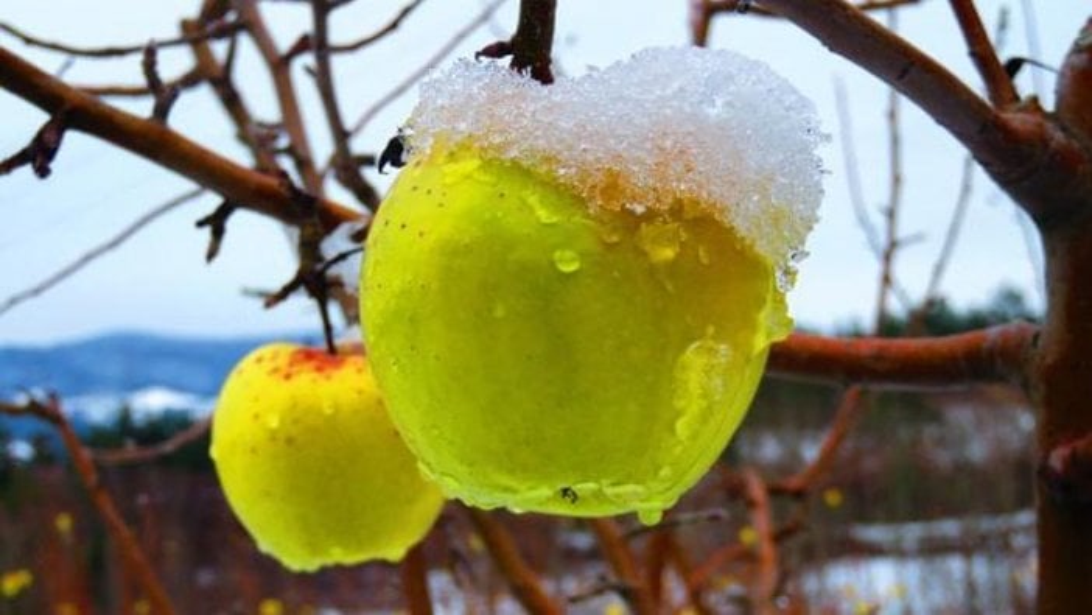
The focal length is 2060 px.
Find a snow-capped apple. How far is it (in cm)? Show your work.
Location: (585, 274)
Edge pixels: (436, 480), (744, 59)
Size in the image = √((744 − 436)² + (480 − 59)²) = 522 px
Physical size ≈ 9.3 cm
Depth = focal length × physical size / size in the image = 2060 × 9.3 / 522 = 36.7 cm
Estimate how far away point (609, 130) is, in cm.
37.3
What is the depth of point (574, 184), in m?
0.366
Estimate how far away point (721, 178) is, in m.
0.371
